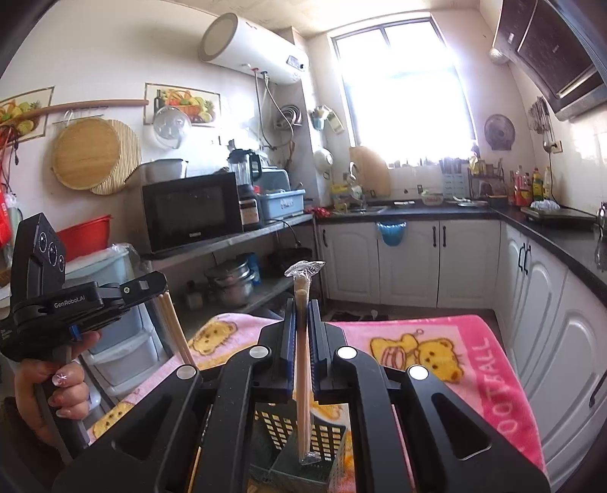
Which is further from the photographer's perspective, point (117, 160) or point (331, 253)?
point (331, 253)

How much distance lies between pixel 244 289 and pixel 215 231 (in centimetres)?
35.3

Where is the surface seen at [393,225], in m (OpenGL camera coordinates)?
(0.531, 0.139, -1.263)

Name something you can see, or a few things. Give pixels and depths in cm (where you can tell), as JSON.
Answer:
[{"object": "microwave", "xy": [189, 212], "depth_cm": 80.6}, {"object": "black counter", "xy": [550, 235]}, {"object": "clear plastic sleeve", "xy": [302, 363]}, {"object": "dark perforated utensil basket", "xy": [326, 439], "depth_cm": 20.3}]

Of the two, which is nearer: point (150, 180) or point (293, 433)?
point (293, 433)

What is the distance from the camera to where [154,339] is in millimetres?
753

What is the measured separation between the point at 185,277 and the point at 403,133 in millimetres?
2000

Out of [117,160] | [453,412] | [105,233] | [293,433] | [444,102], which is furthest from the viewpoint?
[444,102]

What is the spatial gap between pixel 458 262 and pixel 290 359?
146.3 centimetres

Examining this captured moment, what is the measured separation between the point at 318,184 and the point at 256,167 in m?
0.772

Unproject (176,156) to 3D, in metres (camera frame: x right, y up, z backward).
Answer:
(-0.711, 0.531, -1.122)

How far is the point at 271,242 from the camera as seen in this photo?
1806mm

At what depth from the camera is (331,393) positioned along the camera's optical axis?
0.065m

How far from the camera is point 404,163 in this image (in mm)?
1727

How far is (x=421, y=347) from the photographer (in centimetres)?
43.5

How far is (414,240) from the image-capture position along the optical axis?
51.42 inches

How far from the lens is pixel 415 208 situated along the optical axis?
4.781 feet

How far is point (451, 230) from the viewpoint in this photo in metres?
1.166
